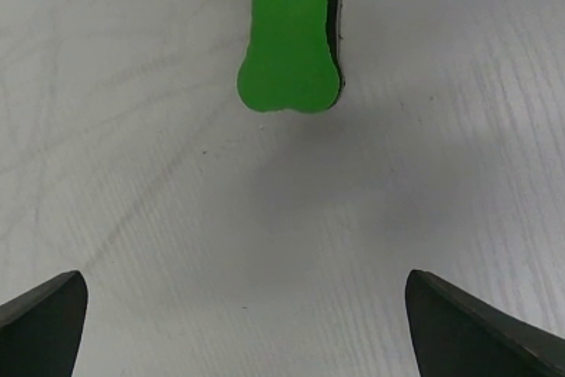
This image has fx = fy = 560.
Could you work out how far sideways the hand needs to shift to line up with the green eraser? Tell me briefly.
About 0.017 m to the right, I think.
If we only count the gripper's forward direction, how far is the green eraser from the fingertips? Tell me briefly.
About 0.113 m, forward only.
